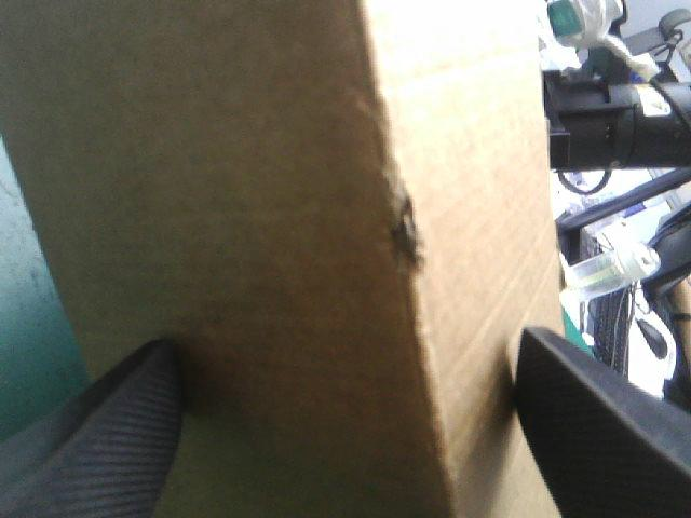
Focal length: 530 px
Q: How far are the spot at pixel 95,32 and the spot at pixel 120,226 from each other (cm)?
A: Around 3.8 centimetres.
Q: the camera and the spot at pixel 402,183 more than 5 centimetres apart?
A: yes
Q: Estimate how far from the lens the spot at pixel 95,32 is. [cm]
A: Roughly 10.0 centimetres from the viewpoint.
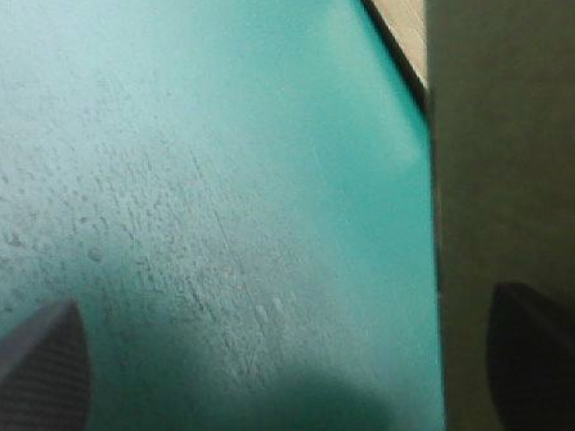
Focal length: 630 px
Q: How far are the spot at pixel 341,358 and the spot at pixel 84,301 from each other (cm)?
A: Around 23.2 centimetres.
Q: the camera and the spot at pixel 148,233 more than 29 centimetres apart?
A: yes
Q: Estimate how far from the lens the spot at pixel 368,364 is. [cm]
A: Roughly 55.2 centimetres from the viewpoint.
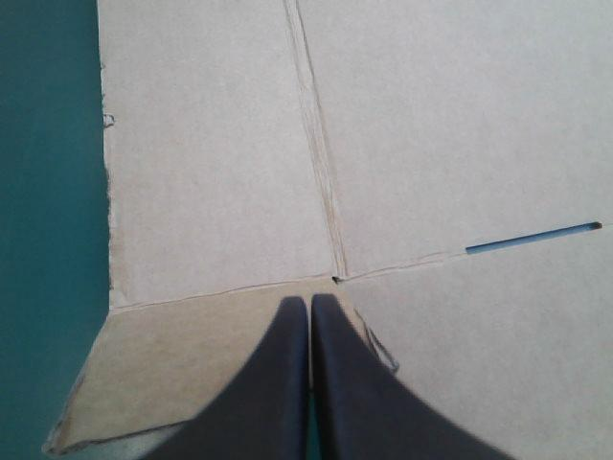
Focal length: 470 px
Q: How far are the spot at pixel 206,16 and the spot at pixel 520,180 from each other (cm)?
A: Around 18.4 centimetres.
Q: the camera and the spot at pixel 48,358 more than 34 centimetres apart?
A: no
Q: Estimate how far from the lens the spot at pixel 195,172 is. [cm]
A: Roughly 23.6 centimetres from the viewpoint.
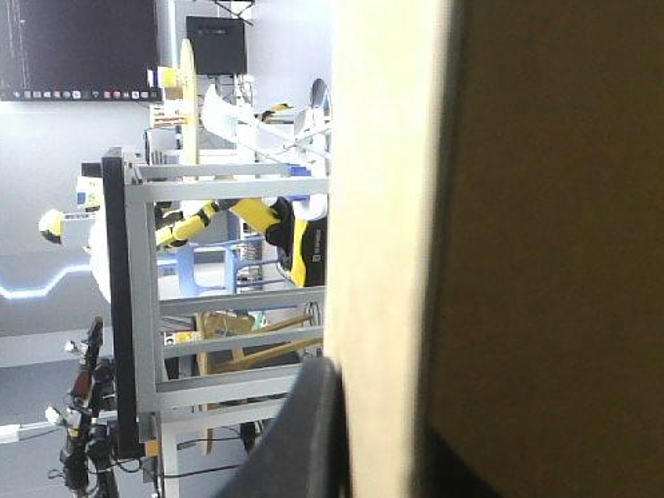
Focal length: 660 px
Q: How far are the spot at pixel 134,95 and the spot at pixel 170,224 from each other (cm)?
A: Around 140.4 centimetres.
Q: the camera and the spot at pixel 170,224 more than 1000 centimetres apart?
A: no
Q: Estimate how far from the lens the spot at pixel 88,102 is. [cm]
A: Roughly 586.5 centimetres from the viewpoint.
